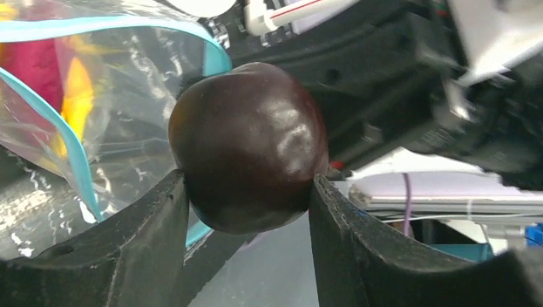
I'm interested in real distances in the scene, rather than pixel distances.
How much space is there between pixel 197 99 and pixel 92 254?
77mm

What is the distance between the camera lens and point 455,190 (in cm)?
79.3

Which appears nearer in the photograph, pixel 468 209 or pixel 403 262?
pixel 403 262

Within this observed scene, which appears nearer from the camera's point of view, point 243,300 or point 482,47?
point 482,47

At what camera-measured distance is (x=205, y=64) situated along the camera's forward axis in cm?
18.7

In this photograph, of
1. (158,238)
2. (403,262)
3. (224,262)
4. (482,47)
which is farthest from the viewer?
(224,262)

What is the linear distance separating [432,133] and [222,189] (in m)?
0.100

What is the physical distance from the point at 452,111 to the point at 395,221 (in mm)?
754

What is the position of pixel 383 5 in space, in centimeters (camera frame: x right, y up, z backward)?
(4.8, 6.4, -16.2)

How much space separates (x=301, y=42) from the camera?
0.182 metres

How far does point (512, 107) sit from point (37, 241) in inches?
15.05

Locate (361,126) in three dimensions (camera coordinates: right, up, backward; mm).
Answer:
(43, 13, -183)

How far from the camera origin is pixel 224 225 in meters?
0.143

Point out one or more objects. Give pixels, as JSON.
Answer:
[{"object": "zip-top bag", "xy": [5, 36]}]

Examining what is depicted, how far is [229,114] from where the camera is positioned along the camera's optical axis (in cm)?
13.2

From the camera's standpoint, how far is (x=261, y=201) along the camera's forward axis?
0.136m

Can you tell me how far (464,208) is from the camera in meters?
0.780

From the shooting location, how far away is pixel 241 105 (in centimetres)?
13.4
